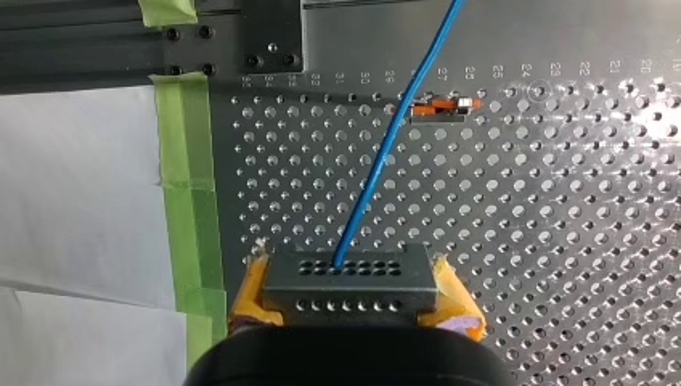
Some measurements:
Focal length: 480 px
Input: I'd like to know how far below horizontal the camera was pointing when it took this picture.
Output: 74 deg
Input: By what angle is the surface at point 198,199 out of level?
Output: 0 deg
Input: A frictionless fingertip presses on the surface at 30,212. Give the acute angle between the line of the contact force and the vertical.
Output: 3 deg
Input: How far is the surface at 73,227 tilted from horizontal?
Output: 0 deg
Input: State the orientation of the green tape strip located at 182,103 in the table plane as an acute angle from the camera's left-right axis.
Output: 88 deg
